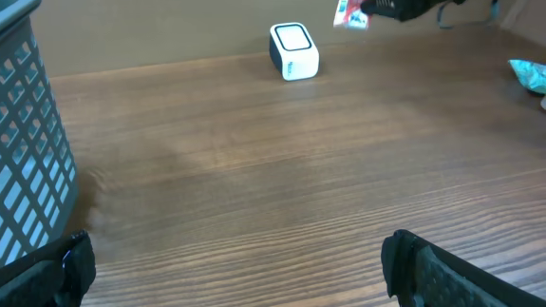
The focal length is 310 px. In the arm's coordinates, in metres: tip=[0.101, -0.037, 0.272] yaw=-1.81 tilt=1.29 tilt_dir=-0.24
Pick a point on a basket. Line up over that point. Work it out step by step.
Basket: pixel (7, 164)
Going straight down, the gripper lands: below the picture
Offset right in the picture ≈ -0.213 m
Offset up in the picture ≈ 0.139 m
Picture right, in the arm's axes = (cos(yaw), sin(yaw)) = (cos(-1.81), sin(-1.81)) = (-0.237, -0.972)
Picture up, in the arm's axes = (-sin(yaw), cos(yaw)) = (0.972, -0.237)
Move = offset right × picture right + offset up × picture up = -0.213 × (-0.237, -0.972) + 0.139 × (0.972, -0.237) = (0.186, 0.174) m
New position = tip + move = (0.101, -0.037) + (0.186, 0.174) = (0.287, 0.137) m
Length of the move = √(0.186² + 0.174²) = 0.255 m
Lined up already (within 0.02 m)? 0.255 ≥ 0.02, so no
